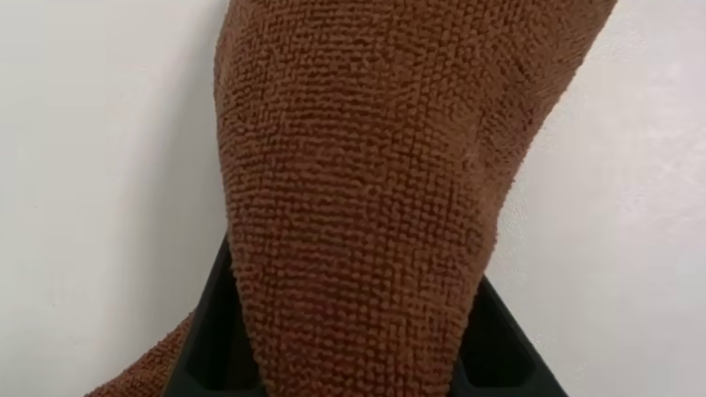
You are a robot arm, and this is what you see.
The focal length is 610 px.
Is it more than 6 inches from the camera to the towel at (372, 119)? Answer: nope
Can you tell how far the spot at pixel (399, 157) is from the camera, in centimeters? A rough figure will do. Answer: That's 8 centimeters.
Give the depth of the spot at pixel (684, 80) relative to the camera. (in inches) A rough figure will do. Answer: 6 inches from the camera.
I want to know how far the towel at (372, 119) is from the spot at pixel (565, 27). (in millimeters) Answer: About 35 millimeters, straight-line.
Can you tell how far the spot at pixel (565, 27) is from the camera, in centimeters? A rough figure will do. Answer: About 9 centimeters.
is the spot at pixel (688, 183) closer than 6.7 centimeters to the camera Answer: nope
